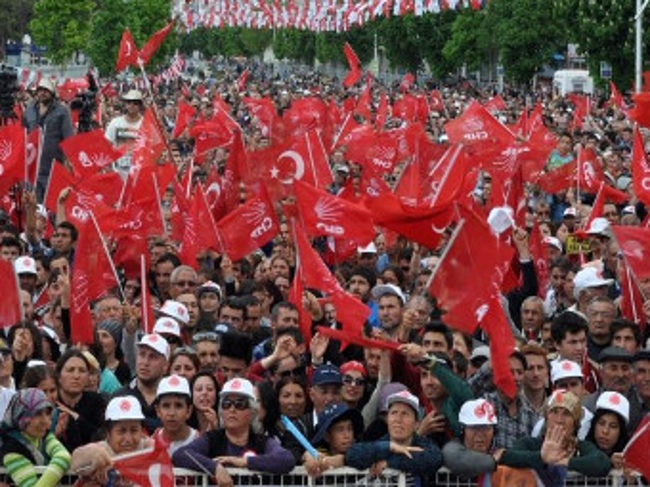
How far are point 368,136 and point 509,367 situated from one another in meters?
13.0

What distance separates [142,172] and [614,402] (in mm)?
7825

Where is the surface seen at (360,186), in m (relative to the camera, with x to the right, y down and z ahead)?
(0.41, -0.66, 22.49)

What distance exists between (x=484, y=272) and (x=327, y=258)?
5.06m

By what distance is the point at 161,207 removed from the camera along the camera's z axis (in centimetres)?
1574

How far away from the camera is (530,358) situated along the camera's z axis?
9321 millimetres

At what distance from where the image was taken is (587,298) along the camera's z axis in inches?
471

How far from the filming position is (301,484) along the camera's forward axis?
8.20m

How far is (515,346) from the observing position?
31.9ft

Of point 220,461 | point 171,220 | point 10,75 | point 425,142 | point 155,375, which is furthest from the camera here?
point 10,75

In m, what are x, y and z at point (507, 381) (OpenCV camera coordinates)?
(0.86, 0.65, 9.19)

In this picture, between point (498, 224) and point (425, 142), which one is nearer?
point (498, 224)

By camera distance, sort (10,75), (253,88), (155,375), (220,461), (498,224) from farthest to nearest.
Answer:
1. (253,88)
2. (10,75)
3. (498,224)
4. (155,375)
5. (220,461)

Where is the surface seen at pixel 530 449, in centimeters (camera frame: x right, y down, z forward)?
(87, 88, 829)

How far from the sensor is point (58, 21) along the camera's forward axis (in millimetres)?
78461

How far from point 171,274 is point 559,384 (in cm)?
504

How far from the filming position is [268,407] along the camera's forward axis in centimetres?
908

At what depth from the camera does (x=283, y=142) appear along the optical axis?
18542 millimetres

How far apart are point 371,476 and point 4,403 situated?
188 centimetres

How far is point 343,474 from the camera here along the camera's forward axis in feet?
26.9

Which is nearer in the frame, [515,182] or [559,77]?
[515,182]

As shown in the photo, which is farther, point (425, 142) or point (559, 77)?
point (559, 77)

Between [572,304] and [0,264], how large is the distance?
4392mm
